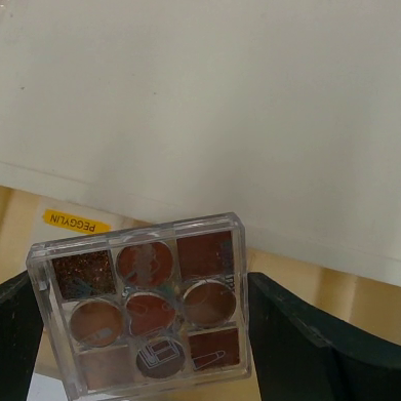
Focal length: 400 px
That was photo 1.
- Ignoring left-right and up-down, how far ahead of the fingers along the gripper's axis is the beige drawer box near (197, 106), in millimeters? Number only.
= 69
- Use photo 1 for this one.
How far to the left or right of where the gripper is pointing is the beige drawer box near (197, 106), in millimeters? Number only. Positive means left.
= -20
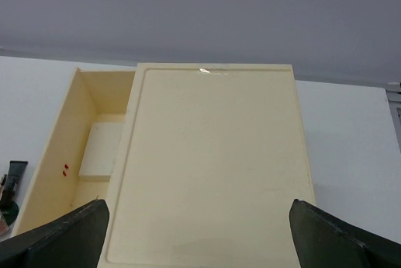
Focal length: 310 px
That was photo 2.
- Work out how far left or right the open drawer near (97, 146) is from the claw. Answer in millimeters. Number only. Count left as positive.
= +113
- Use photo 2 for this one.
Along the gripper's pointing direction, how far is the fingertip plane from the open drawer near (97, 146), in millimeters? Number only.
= 159
